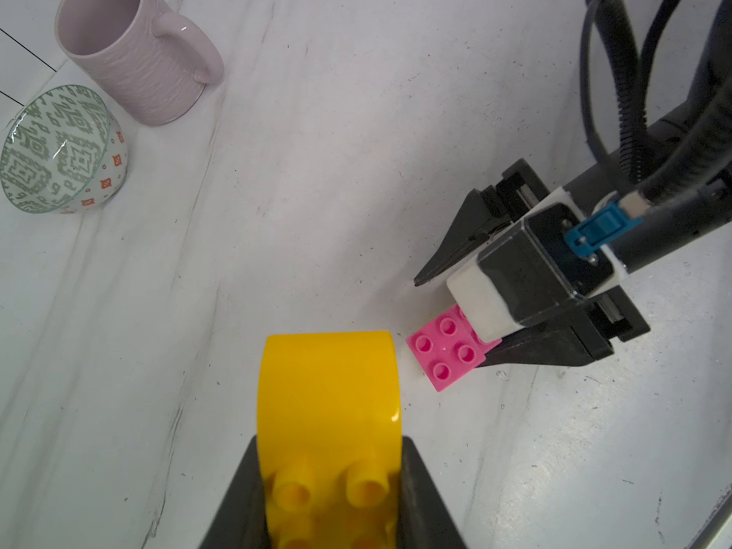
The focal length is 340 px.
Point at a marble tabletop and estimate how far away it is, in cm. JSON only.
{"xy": [311, 164], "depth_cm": 30.5}
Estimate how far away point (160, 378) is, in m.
0.29
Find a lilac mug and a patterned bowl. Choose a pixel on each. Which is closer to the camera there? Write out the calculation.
Lilac mug: pixel (135, 48), depth: about 28.1 cm
Patterned bowl: pixel (62, 152), depth: about 33.6 cm
Compare the depths: 28.1 < 33.6
Answer: lilac mug
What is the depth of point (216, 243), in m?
0.31
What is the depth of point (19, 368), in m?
0.32
